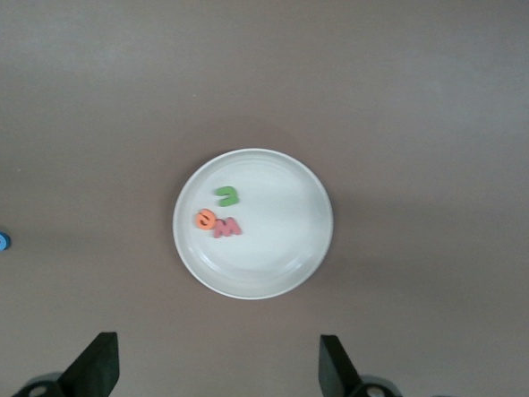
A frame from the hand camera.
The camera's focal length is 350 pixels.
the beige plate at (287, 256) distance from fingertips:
31.0cm
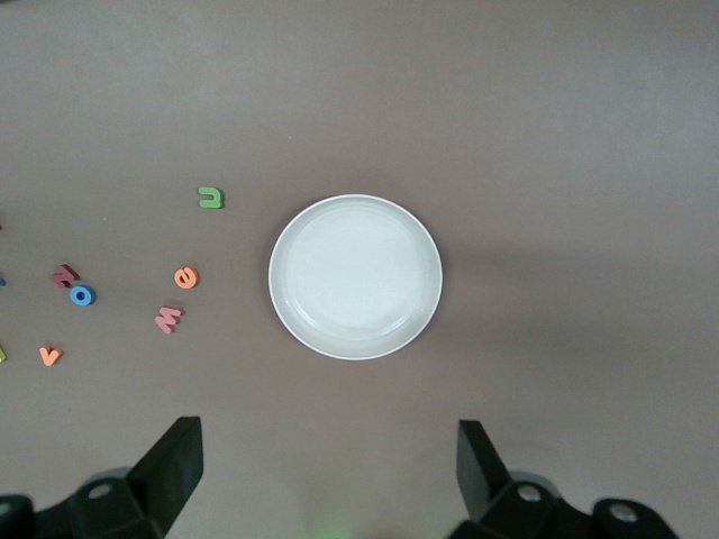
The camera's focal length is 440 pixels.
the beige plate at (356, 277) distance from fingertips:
35.6cm
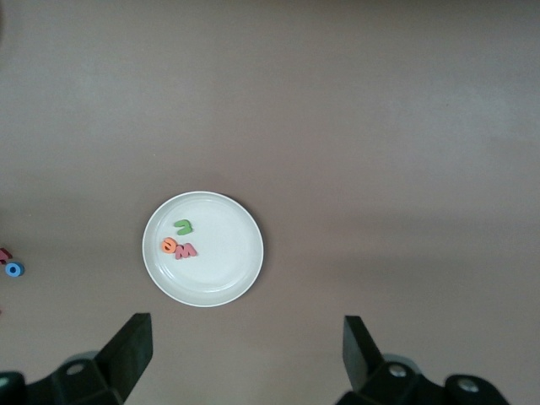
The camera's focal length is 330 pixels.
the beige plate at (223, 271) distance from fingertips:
40.8cm
